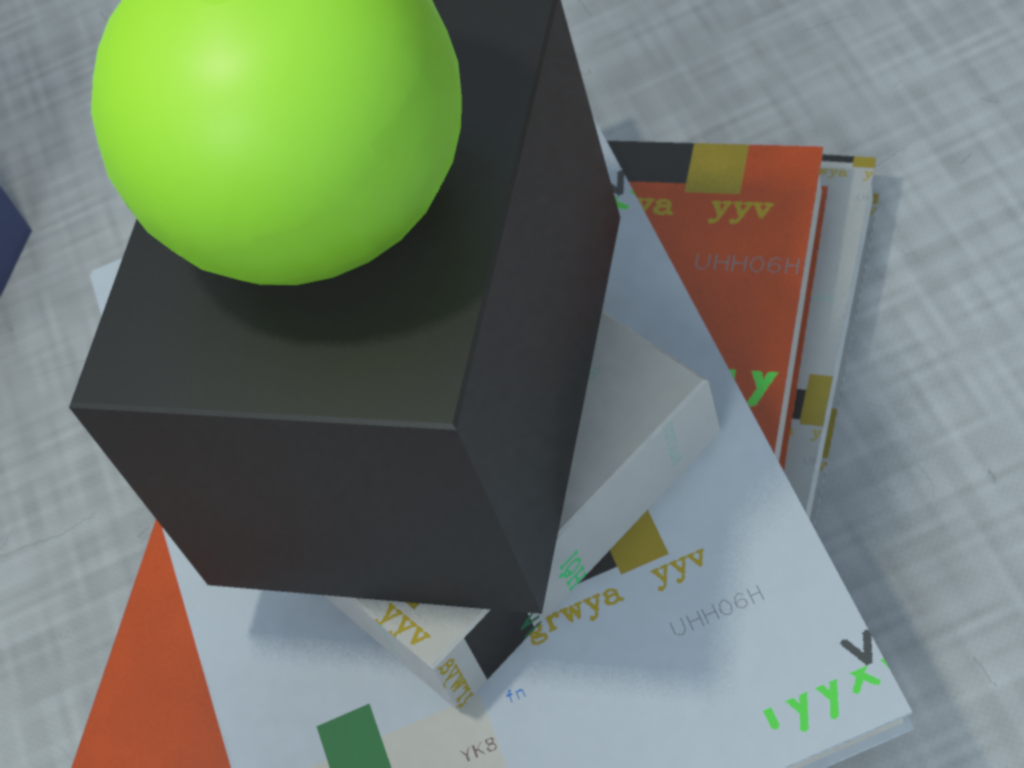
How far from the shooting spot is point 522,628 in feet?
1.407

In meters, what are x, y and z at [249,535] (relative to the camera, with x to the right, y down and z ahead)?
(-0.056, 0.032, 0.402)

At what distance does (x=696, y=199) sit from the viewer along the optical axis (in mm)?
504

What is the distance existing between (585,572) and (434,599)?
43 mm

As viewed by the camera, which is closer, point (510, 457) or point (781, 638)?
point (510, 457)

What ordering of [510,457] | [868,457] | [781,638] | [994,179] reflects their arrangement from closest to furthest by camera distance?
[510,457] → [781,638] → [868,457] → [994,179]

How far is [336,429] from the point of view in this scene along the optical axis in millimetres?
352

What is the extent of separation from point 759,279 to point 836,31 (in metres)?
0.123

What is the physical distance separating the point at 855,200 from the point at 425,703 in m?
0.188

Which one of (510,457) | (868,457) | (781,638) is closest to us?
(510,457)

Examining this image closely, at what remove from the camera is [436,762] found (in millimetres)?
422

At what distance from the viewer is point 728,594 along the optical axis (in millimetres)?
429

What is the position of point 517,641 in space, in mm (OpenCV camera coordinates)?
(1, 59, 430)

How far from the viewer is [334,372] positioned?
35.6 cm

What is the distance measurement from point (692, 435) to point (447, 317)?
0.104m

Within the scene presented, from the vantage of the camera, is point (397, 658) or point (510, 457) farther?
point (397, 658)

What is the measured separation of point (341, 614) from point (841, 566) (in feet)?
0.419

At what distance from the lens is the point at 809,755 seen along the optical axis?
1.327 feet

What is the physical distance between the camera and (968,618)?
1.516 feet

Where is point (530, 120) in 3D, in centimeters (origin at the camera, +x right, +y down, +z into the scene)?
(0.4, -5.3, 38.1)

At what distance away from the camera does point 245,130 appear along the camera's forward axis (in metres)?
0.320

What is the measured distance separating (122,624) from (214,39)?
0.647 feet
